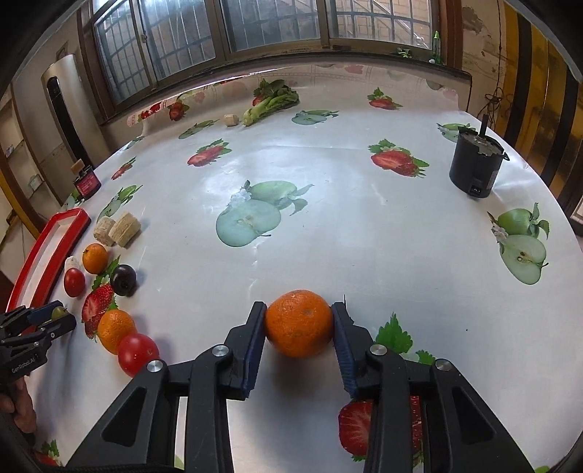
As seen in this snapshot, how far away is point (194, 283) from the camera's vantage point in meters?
0.158

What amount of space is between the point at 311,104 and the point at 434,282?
425 mm

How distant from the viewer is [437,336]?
0.113 m

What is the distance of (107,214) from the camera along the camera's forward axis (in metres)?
0.255

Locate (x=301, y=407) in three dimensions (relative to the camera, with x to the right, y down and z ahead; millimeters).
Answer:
(2, 85, 100)

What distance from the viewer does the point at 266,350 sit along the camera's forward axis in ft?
0.403

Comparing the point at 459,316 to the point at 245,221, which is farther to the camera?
the point at 245,221

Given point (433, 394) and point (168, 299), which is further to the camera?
point (168, 299)

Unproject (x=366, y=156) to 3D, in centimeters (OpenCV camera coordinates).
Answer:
(8.3, -11.2, 24.3)

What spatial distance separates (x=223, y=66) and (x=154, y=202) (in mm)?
1228

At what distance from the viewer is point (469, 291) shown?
0.415 ft

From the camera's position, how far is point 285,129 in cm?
31.8

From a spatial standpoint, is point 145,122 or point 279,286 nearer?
point 279,286

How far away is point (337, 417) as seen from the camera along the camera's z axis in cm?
9.4

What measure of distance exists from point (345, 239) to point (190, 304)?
126 mm

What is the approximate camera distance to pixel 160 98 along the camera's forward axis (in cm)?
109.0

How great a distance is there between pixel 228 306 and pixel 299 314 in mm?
62
